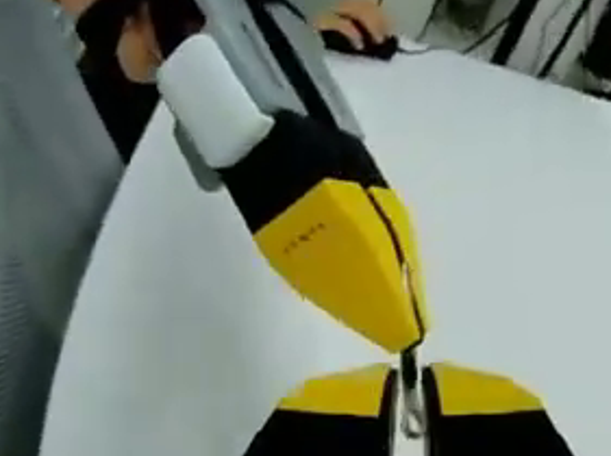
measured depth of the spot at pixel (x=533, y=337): 27 centimetres
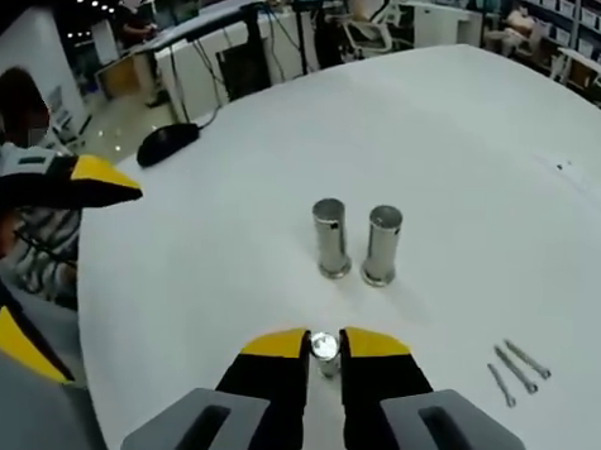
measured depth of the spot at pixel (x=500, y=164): 25 centimetres
